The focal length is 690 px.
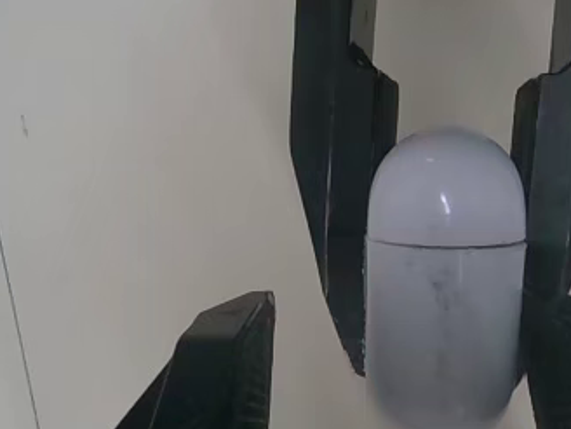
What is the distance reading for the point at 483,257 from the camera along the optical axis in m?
0.082

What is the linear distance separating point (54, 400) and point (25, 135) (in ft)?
0.335

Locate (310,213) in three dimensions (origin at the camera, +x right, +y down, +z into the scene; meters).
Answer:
(0.004, 0.000, 0.107)

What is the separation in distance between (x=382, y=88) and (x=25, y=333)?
0.568 feet

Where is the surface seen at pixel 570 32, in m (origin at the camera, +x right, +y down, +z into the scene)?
(0.042, -0.027, 0.099)

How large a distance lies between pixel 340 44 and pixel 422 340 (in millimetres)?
48

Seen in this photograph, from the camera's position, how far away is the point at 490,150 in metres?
0.088

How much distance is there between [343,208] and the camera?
10.5 centimetres

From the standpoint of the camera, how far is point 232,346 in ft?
0.245

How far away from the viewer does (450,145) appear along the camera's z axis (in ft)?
0.287

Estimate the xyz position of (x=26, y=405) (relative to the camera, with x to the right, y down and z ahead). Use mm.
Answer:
(-84, 62, 223)

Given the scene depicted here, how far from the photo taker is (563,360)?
2.93 inches

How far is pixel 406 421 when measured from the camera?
89 millimetres

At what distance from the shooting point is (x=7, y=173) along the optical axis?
0.261 m

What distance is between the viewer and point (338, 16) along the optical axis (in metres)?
0.106

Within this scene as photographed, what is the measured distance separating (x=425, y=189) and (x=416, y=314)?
0.052 feet
